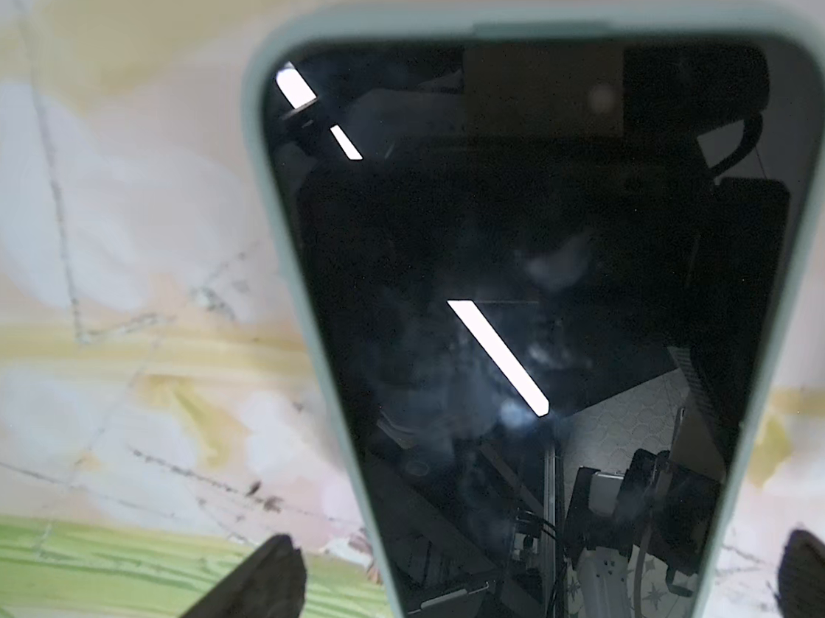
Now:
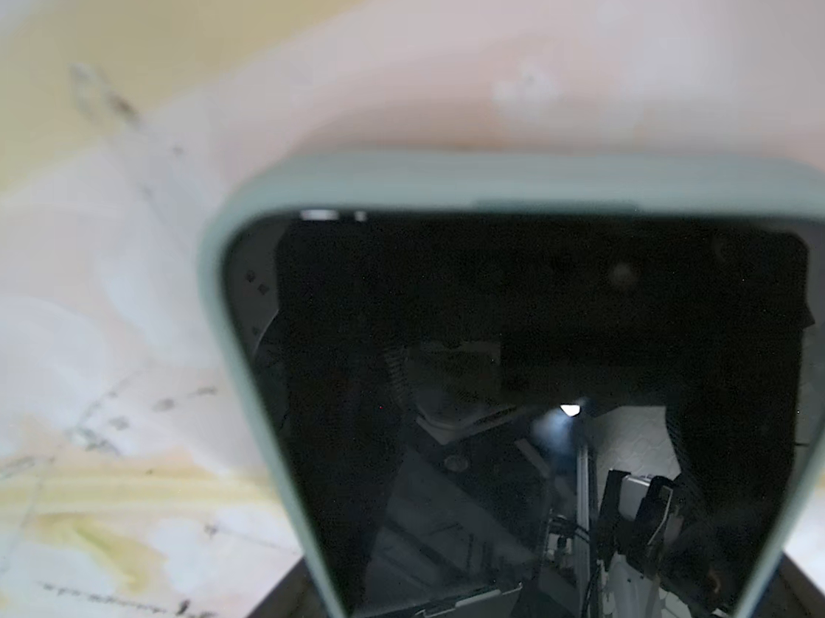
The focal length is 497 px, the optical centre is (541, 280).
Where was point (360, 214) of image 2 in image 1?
moved
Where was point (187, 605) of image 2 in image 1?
[258, 487]
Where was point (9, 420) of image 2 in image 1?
[144, 274]
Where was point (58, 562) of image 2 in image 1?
[152, 427]
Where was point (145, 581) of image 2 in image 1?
[225, 456]
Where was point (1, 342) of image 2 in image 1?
[158, 195]
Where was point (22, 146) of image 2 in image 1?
[222, 9]
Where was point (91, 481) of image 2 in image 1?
[201, 344]
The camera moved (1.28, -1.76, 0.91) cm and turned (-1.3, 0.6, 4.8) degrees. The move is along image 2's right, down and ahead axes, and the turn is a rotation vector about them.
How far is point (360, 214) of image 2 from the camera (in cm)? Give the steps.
Same point in image 1: it moved, so can't triangulate
Estimated depth ≈ 5.5 cm
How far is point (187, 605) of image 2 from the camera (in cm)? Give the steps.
Same point in image 1: (258, 487)
Lens distortion: small, but non-square pixels can throw off triangulation
Estimated depth ≈ 10.6 cm
